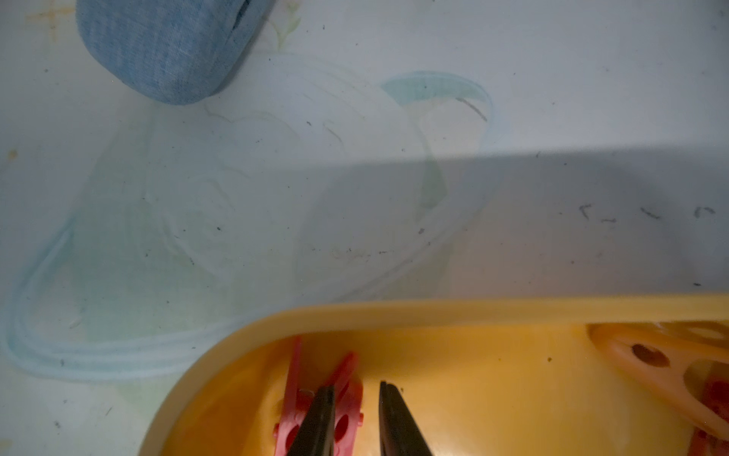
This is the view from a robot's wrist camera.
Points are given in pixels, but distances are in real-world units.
What's the spatial distance between the spot at [549, 108] and the spot at [647, 278]? Answer: 8.9 cm.
What's the depth to the spot at [78, 363]? Answer: 13.0 cm.
What's the camera depth reading for the spot at [75, 119]? Answer: 13.5 cm.
The spot at [133, 59] or the spot at [549, 108], farther from camera? Answer: The spot at [549, 108].
